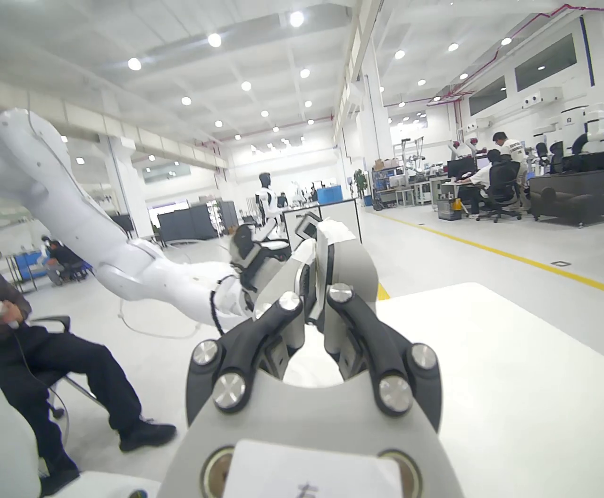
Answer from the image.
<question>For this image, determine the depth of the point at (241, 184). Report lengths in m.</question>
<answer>5.61</answer>
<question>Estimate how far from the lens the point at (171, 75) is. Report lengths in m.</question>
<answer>3.31</answer>
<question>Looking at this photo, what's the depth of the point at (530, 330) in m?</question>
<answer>0.40</answer>
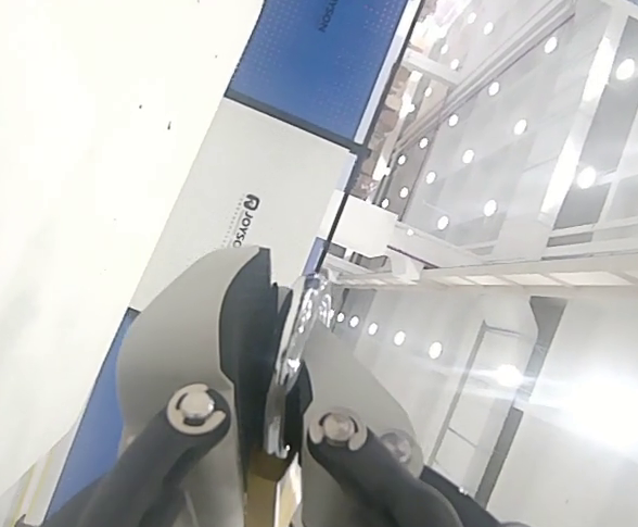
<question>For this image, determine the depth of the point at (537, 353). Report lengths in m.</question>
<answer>6.38</answer>
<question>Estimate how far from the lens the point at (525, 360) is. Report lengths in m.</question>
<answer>6.53</answer>
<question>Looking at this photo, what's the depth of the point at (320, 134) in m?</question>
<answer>3.28</answer>
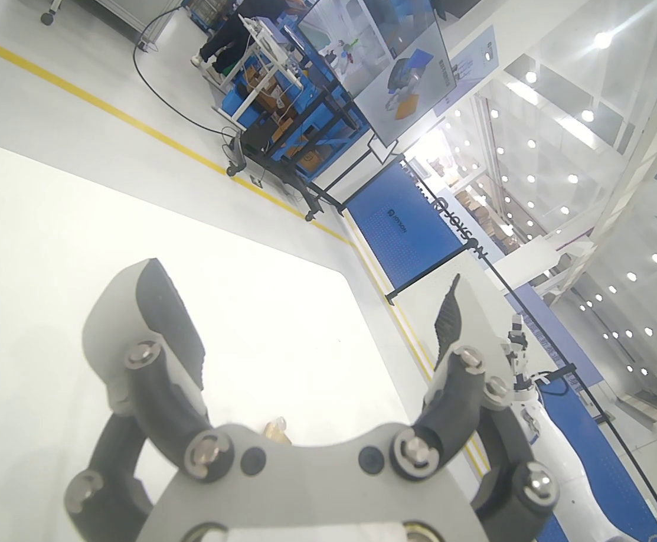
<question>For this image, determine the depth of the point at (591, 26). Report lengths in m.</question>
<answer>3.11</answer>
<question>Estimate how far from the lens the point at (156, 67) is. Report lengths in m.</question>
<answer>2.34</answer>
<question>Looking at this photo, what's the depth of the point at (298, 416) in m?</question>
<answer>0.43</answer>
